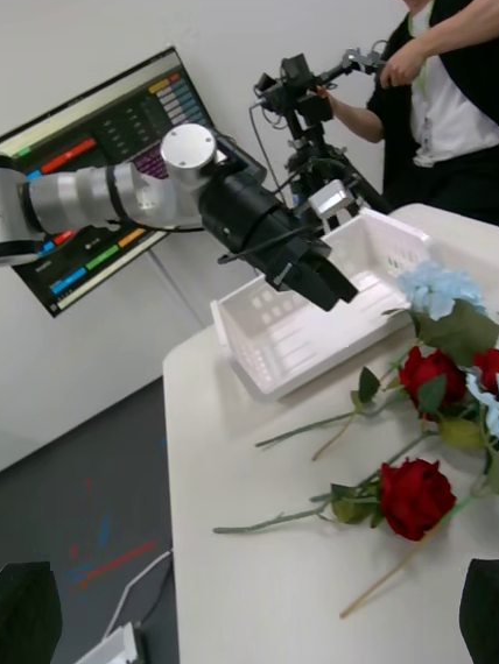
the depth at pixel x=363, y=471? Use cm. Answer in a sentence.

The camera is separated from pixel x=363, y=471 by 56.1 cm.

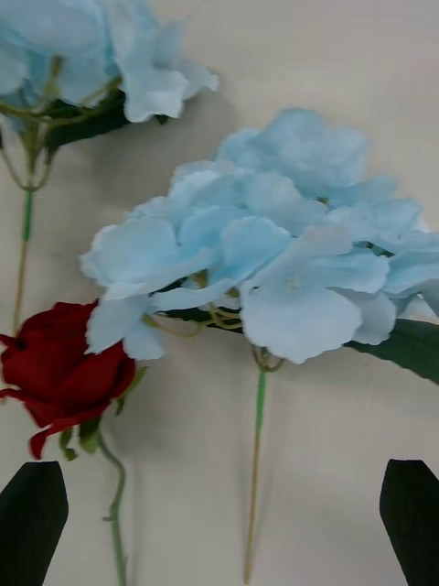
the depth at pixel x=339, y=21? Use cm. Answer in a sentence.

The camera is separated from pixel x=339, y=21 by 18.6 cm.

